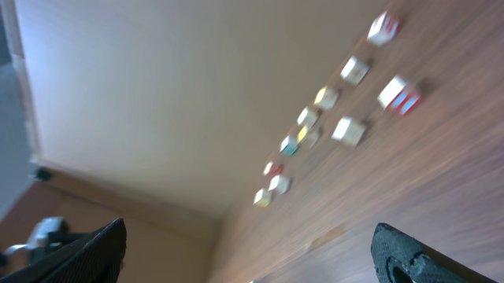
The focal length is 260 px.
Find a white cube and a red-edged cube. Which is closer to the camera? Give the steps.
White cube: pixel (349, 132), depth ≈ 38.0 cm
Red-edged cube: pixel (399, 98), depth ≈ 30.2 cm
Compare the depths: 30.2 < 38.0
Closer to the camera: red-edged cube
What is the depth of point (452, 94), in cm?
26.2
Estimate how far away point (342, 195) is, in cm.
36.9
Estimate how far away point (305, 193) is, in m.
0.479
